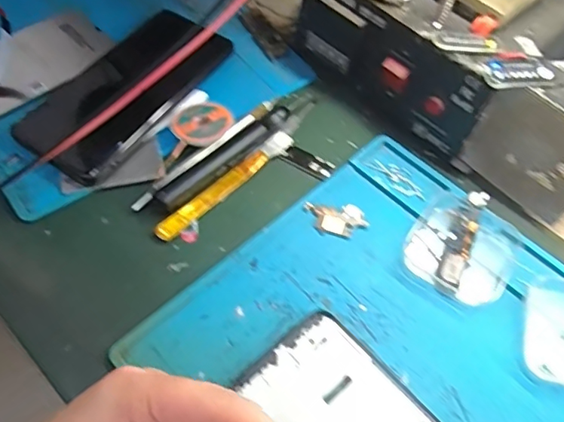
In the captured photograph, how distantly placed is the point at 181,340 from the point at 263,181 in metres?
0.126

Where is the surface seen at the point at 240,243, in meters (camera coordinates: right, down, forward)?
(-0.026, 0.021, 0.343)

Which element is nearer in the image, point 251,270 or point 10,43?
point 251,270

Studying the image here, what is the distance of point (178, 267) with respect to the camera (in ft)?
1.096

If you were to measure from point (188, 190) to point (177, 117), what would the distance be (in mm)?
65

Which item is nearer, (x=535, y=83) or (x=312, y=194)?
(x=535, y=83)

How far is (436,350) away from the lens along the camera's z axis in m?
0.314

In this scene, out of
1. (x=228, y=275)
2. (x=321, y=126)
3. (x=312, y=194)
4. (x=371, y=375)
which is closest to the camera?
(x=371, y=375)

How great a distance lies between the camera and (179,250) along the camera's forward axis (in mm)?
341

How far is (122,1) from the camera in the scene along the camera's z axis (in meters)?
0.456

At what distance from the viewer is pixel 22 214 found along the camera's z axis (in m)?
0.340

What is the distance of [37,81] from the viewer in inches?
15.73

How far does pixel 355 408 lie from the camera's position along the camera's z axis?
0.285m

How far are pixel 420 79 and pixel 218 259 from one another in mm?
182

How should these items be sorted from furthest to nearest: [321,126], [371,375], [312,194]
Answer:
[321,126] > [312,194] > [371,375]

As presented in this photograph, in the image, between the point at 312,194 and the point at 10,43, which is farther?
the point at 10,43

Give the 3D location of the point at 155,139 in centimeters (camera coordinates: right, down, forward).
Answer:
(-9.1, -5.2, 38.6)

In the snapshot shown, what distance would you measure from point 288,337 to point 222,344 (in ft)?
0.123

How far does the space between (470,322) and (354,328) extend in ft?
0.236

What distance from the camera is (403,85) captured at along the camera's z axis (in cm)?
37.3

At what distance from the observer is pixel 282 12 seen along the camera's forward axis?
48.9 centimetres

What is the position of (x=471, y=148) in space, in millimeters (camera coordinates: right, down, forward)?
(134, -45, 377)

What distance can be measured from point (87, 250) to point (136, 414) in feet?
0.509
